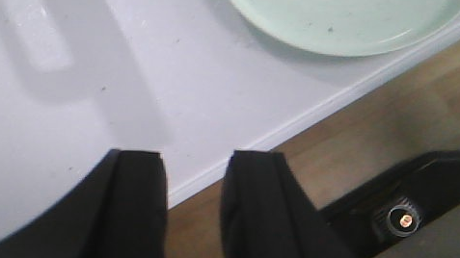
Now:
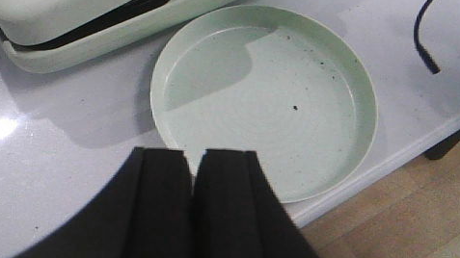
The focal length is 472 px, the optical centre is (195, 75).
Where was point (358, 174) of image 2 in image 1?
out of view
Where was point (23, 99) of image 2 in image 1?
out of view
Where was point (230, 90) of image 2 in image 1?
out of view
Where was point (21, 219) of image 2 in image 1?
[88, 85]
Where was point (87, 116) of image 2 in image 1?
out of view
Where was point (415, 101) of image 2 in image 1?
out of view
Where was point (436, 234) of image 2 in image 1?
out of view
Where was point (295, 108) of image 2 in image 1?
out of view
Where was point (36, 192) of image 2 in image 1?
[99, 57]
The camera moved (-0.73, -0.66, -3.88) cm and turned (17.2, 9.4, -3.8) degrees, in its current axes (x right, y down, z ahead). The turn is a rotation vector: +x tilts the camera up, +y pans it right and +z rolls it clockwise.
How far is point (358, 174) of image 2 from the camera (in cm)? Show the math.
Match in image 1: out of view, so can't triangulate
Estimated depth ≈ 37.3 cm
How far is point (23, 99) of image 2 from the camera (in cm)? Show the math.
Match in image 1: out of view, so can't triangulate
Estimated depth ≈ 39.5 cm
